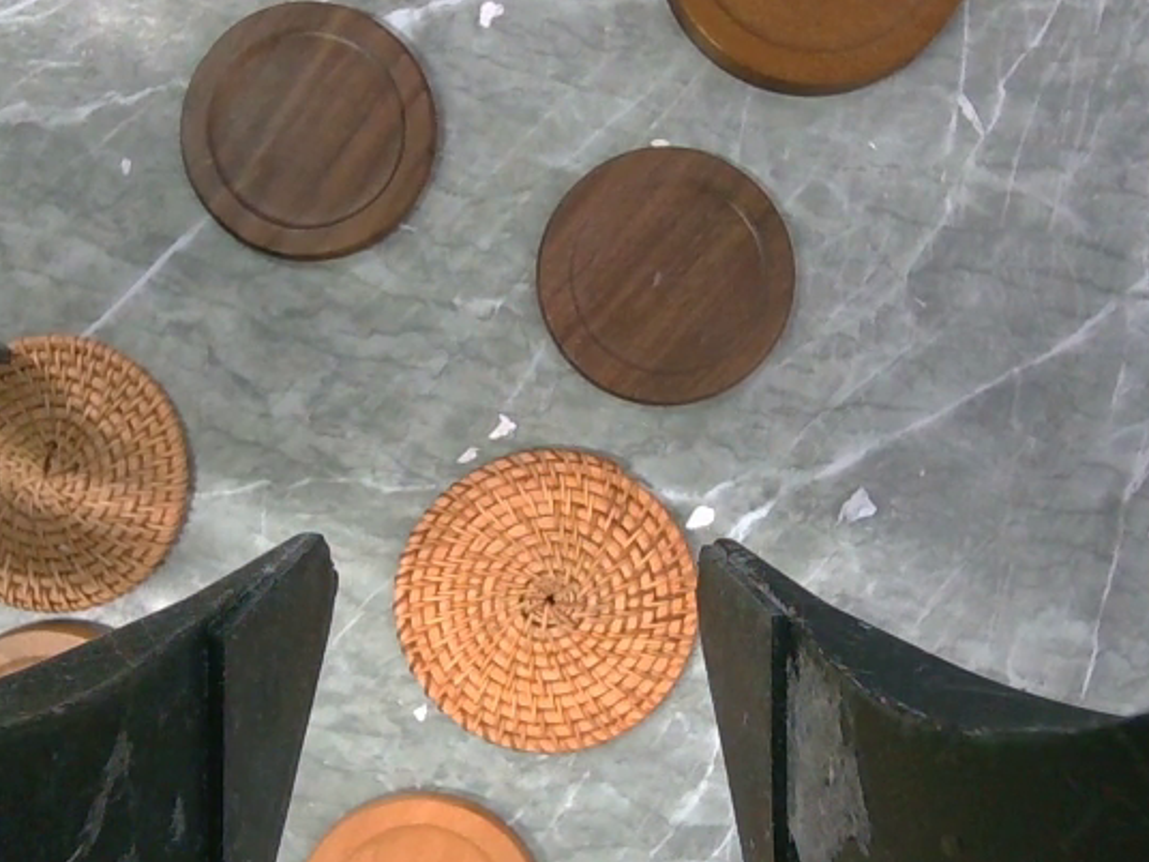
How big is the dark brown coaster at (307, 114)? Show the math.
Real size ≈ 9.0 cm
Edges: (309, 3), (309, 258)
Size in the image = 258 − 3 = 255 px
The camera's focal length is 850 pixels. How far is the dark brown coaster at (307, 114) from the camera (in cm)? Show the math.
Distance = focal length × real size / size in the image = 850 × 9.0 / 255 = 30.0 cm
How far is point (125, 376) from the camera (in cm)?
29.7
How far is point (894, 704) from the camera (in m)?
0.073
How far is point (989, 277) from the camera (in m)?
0.299
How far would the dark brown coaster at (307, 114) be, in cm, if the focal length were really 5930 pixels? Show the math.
Distance = focal length × real size / size in the image = 5930 × 9.0 / 255 = 209.3 cm
